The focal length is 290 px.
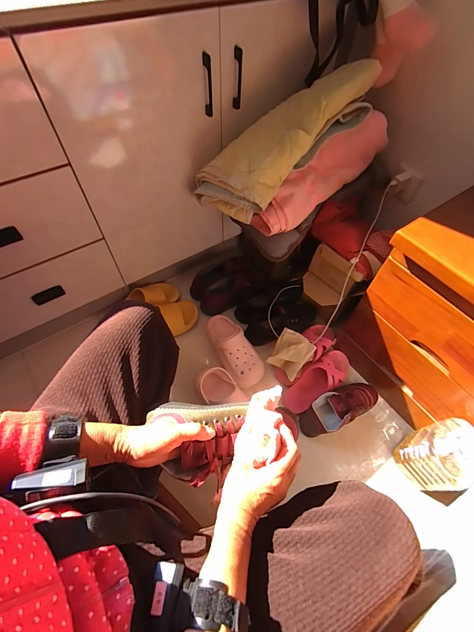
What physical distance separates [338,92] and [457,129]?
0.425 m

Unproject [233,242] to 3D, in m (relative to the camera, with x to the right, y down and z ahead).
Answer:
(-0.014, -0.288, 1.159)

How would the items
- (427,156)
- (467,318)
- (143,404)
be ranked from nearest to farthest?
1. (143,404)
2. (467,318)
3. (427,156)

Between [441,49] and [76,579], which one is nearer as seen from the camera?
[76,579]

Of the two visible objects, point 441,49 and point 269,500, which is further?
point 441,49

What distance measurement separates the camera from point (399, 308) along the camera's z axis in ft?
2.224

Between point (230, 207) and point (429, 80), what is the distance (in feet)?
2.015

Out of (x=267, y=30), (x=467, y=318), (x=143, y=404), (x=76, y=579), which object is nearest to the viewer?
(x=76, y=579)

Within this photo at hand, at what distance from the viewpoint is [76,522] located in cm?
28.0

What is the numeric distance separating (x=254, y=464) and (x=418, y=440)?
0.568 meters

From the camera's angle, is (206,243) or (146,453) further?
(206,243)

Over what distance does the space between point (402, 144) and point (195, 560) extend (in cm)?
109.8

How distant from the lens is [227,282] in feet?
3.334

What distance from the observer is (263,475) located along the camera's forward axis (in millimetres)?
358

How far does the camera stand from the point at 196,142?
0.803 meters

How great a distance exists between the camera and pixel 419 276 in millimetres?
587

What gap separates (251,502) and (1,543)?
23.8 cm

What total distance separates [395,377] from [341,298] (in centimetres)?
26.1

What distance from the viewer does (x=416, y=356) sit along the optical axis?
0.707 metres

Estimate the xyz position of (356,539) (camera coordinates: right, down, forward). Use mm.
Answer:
(136, 253, 333)

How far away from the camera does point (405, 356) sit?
28.97 inches

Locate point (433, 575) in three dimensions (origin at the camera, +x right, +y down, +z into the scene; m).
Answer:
(0.271, 0.358, 0.406)

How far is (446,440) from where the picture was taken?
63.4cm
